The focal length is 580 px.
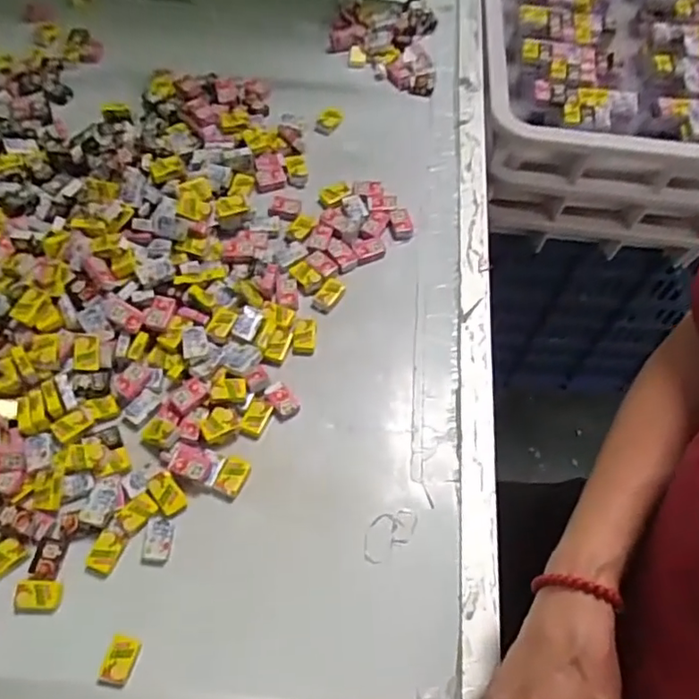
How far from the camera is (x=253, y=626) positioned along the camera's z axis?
34.5cm

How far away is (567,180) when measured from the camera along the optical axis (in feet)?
2.47

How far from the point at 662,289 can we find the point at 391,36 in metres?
0.61

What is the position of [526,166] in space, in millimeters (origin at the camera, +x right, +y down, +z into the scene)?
(219, -219, 761)

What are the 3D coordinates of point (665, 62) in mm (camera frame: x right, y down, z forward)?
(388, -344, 775)

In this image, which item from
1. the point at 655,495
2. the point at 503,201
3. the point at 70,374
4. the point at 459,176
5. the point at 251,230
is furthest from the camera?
the point at 503,201

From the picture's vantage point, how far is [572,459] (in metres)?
1.21

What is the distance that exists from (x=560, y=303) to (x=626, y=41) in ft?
1.23

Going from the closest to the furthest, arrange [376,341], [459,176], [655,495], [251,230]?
[655,495]
[376,341]
[251,230]
[459,176]

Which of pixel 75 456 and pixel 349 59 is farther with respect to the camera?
pixel 349 59

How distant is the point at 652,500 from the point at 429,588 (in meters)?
0.14

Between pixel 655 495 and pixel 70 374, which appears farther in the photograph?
pixel 70 374

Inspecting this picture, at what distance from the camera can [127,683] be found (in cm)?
32.1

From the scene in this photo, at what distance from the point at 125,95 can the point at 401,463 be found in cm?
47.2

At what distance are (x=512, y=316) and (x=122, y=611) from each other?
840mm

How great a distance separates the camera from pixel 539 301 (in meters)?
1.00

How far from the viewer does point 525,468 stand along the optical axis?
120.0cm

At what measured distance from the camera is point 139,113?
0.60 meters

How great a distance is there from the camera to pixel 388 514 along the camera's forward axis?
38.7cm

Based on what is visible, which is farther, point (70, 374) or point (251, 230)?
point (251, 230)

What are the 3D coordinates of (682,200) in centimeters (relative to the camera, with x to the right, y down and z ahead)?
(41.8, -18.0, 76.6)

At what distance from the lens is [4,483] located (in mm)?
371

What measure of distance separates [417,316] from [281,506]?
0.623 feet
